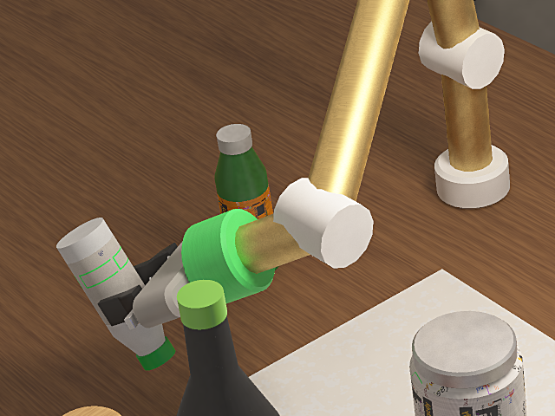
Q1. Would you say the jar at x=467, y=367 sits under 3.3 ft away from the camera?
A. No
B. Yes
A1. A

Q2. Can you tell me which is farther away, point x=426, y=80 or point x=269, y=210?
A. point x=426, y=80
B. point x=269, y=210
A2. A

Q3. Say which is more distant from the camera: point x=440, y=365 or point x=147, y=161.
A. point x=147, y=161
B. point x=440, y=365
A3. A

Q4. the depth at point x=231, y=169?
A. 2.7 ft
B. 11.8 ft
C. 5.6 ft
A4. C

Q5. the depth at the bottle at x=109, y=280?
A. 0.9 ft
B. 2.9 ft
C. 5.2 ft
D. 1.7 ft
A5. C

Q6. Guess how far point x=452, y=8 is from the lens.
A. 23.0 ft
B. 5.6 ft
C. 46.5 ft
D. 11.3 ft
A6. B

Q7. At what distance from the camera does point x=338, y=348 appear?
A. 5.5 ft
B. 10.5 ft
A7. A

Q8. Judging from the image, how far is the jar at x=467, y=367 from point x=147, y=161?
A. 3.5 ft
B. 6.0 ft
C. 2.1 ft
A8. C

